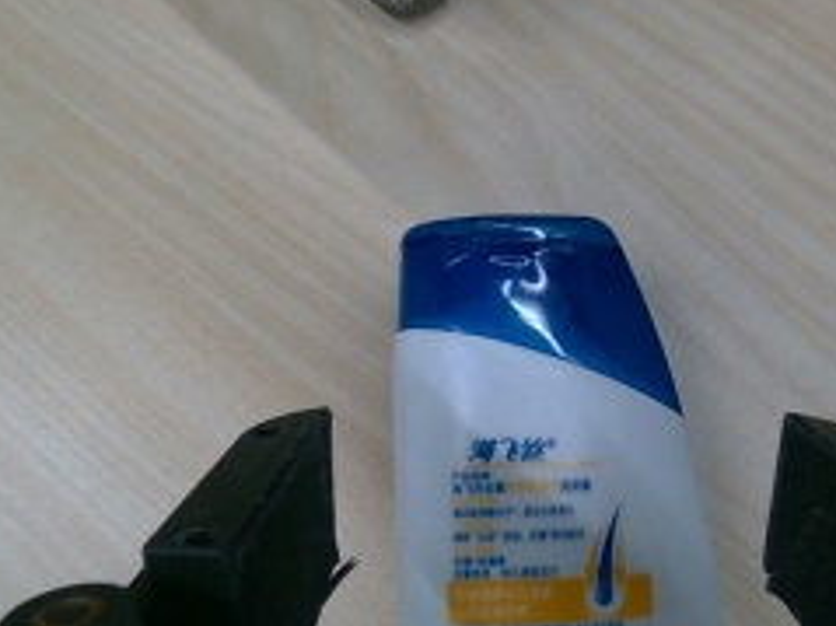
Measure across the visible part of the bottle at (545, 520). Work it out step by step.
Real span ~ 5.4 cm
Edge pixels: (395, 525), (703, 516)
Apparent span = sqrt((703 - 395)**2 + (525 - 516)**2) = 308 px
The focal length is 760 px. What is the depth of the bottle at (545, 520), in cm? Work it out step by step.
Depth = focal length * real span / apparent span = 760 * 5.4 / 308 = 13.3 cm
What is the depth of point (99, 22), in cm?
17.5
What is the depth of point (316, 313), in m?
0.166
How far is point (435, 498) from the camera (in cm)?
12.9
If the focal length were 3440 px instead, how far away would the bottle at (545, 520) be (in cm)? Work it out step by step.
Depth = focal length * real span / apparent span = 3440 * 5.4 / 308 = 60.3 cm
